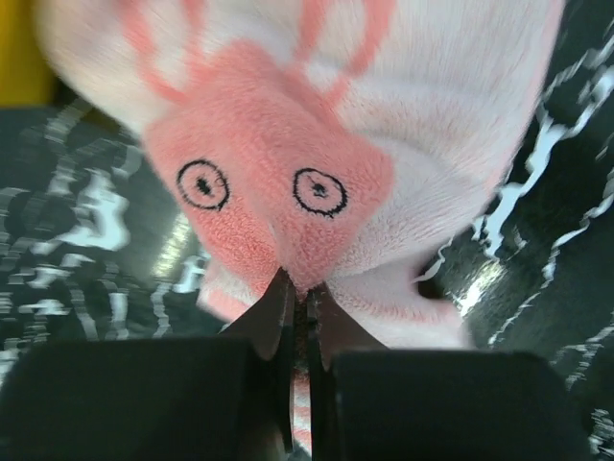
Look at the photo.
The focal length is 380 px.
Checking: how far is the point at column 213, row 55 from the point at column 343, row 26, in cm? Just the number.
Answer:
4.8
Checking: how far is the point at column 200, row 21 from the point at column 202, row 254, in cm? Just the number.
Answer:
10.2
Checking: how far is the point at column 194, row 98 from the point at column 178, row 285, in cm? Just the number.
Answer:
9.6
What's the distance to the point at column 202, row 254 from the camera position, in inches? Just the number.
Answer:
7.3
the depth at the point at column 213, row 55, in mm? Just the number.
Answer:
136
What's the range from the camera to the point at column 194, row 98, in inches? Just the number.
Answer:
5.5
